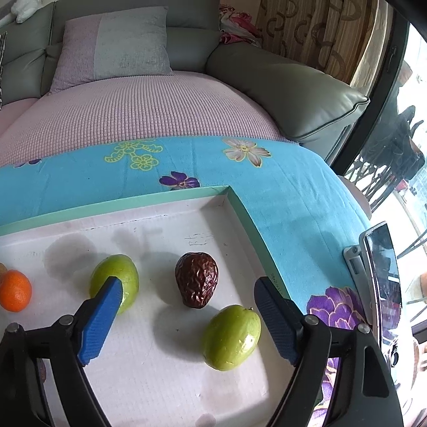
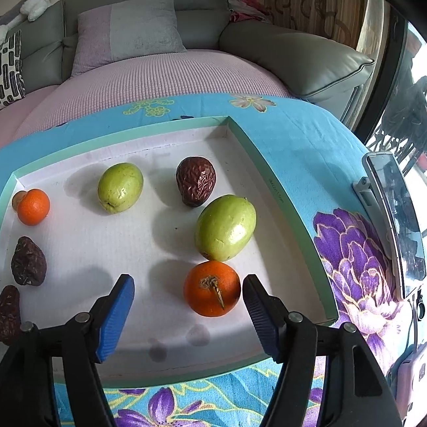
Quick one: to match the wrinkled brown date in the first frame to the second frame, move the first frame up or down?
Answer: up
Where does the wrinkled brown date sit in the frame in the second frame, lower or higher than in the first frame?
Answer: higher
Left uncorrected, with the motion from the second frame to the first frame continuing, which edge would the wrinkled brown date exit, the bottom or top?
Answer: bottom
